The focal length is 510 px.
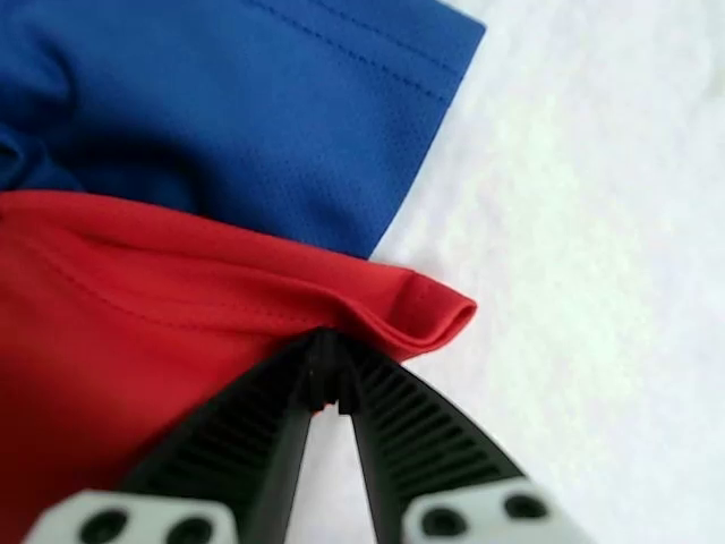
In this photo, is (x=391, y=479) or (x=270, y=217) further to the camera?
(x=270, y=217)

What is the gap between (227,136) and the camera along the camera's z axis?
11.3 centimetres

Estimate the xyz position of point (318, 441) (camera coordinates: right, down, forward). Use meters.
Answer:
(-0.012, 0.047, 0.143)

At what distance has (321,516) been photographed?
0.481ft

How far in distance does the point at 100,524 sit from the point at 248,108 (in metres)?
0.09

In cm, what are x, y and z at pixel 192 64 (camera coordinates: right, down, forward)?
(-3.7, -4.5, 11.2)

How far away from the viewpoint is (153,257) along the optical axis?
122 millimetres

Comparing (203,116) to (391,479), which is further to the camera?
(203,116)

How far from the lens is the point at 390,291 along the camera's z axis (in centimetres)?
13.4

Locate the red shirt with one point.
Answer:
(136,339)

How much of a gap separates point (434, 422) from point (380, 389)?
14mm

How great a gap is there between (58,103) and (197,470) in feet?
0.27

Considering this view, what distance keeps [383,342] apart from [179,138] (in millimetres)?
68

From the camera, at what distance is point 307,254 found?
125 millimetres

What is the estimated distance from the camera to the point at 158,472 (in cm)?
8.5

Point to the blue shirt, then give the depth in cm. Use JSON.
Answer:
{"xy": [227, 112], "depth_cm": 11.4}

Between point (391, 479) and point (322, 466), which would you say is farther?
point (322, 466)

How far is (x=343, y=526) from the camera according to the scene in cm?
14.7

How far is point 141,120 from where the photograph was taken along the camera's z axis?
0.11 metres
